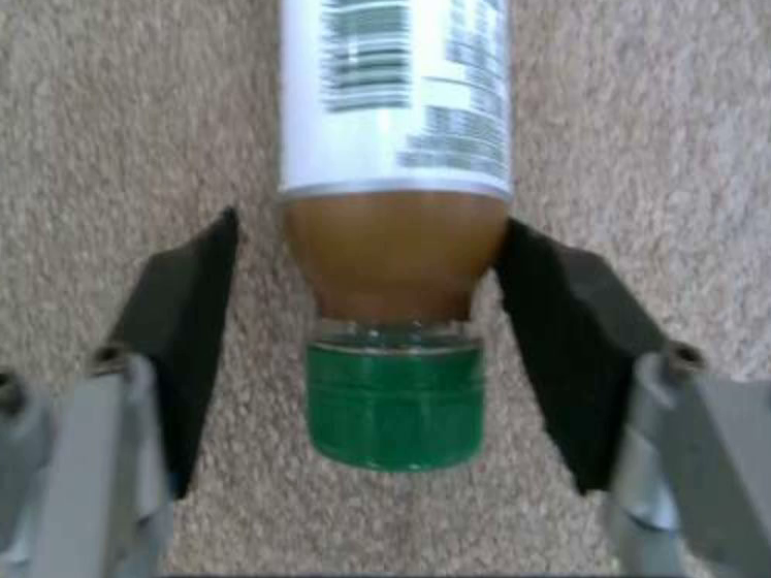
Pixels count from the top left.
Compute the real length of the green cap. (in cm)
approximately 3.6 centimetres

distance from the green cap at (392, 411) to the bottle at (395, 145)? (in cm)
approximately 3.9 centimetres

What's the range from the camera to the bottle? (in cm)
approximately 10.1 centimetres

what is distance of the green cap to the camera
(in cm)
approximately 9.7 centimetres

